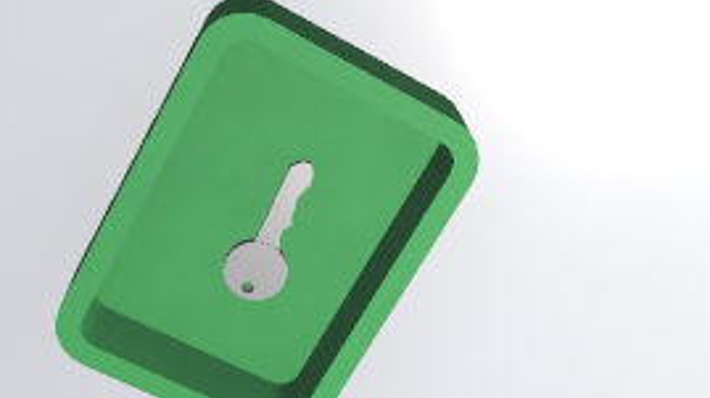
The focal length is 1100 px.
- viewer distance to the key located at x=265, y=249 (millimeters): 343
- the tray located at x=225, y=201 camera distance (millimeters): 341
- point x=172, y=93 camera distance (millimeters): 301
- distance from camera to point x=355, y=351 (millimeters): 332
